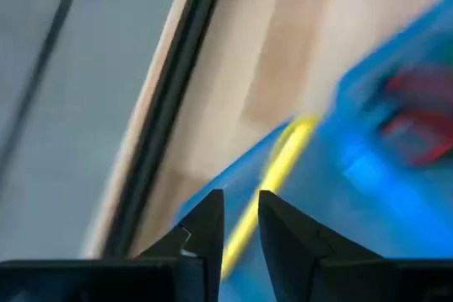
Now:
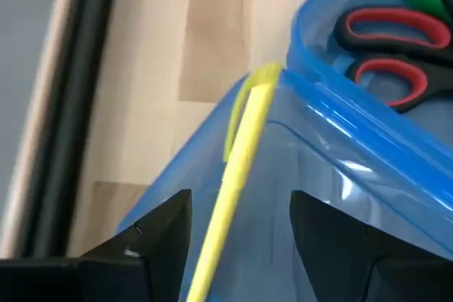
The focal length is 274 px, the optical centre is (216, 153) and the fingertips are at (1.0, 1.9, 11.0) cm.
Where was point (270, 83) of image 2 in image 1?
[308, 128]
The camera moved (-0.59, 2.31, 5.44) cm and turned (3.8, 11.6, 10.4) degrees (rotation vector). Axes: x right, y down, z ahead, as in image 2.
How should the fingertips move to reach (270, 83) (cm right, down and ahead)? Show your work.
Match in image 1: (308, 128)
Lens distortion: small
With the camera's turn undone = (308, 128) rotated by (-3.8, -11.6, -10.4) degrees = (245, 136)
Parallax in y = 136 − 83 = 53 px
Pixels from centre = 136 − 153 = -17 px
Depth = (focal length × move down − pixels from centre × move ahead) ÷ parallax = (274 × 2.31 − (-17) × 5.44) ÷ 53 = (632.94 − (-92.48)) ÷ 53 = 725.42 ÷ 53 = 13.7 cm
Right of the camera = (x − centre x) × depth ÷ focal length = (270 − 216) × 13.7 ÷ 274 = 2.7 cm
Down from the camera = (y − centre y) × depth ÷ focal length = (83 − 153) × 13.7 ÷ 274 = -3.5 cm
From the fingertips = (right, down, depth) − fingertips = (2.7, -3.5, 13.7) − (1.0, 1.9, 11.0) = (1.7, -5.4, 2.7) cm
Between the fingers? no
